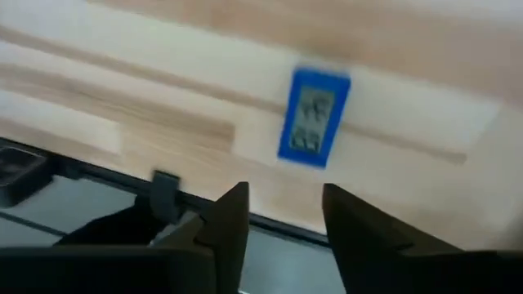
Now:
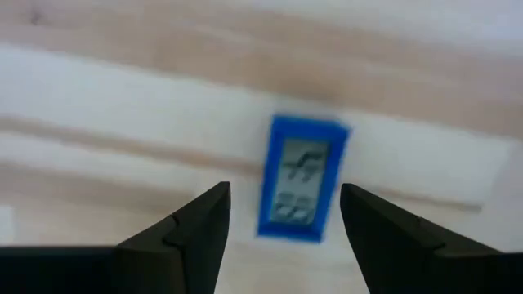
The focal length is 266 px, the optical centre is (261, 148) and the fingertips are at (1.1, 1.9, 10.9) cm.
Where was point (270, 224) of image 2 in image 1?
[288, 151]
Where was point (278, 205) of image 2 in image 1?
[295, 137]
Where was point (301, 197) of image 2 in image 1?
[312, 132]
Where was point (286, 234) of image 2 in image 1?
[300, 160]
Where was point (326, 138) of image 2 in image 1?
[333, 88]
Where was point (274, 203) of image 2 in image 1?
[293, 136]
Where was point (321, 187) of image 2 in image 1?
[327, 126]
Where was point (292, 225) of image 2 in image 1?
[304, 152]
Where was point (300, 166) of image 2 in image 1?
[312, 109]
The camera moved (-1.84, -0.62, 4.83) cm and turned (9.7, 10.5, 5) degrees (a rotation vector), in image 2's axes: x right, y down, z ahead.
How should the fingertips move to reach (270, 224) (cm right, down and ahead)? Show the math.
Match in image 1: (288, 151)
Lens distortion: small
With the camera's turn undone = (288, 151) rotated by (-9.7, -10.5, -5) degrees = (241, 196)
Shift in x = 241 - 270 = -29 px
Pixels from centre = 241 - 261 = -20 px
Depth = (focal length * move right - pixels from centre * move ahead) / shift = (266 * (-1.84) - (-20) * 4.83) / (-29) = (-489.44 - (-96.6)) / (-29) = -392.84 / (-29) = 13.5 cm
Right of the camera = (x - centre x) * depth / focal length = (270 - 261) * 13.5 / 266 = 0.5 cm
Down from the camera = (y - centre y) * depth / focal length = (224 - 148) * 13.5 / 266 = 3.9 cm
Offset = (right, down, depth) - fingertips = (0.5, 3.9, 13.5) - (1.1, 1.9, 10.9) = (-0.6, 2.0, 2.6) cm
Is that point where the fingertips would close? no
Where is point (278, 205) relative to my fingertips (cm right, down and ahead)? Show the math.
Match in image 1: (295, 137)
Lens distortion: small
With the camera's turn undone = (295, 137) rotated by (-9.7, -10.5, -5) degrees = (247, 181)
Shift in x = 247 - 278 = -31 px
Pixels from centre = 247 - 261 = -14 px
Depth = (focal length * move right - pixels from centre * move ahead) / shift = (266 * (-1.84) - (-14) * 4.83) / (-31) = (-489.44 - (-67.62)) / (-31) = -421.82 / (-31) = 13.6 cm
Right of the camera = (x - centre x) * depth / focal length = (278 - 261) * 13.6 / 266 = 0.9 cm
Down from the camera = (y - centre y) * depth / focal length = (205 - 148) * 13.6 / 266 = 2.9 cm
Offset = (right, down, depth) - fingertips = (0.9, 2.9, 13.6) - (1.1, 1.9, 10.9) = (-0.2, 1.0, 2.7) cm
Is that point where the fingertips would close? no
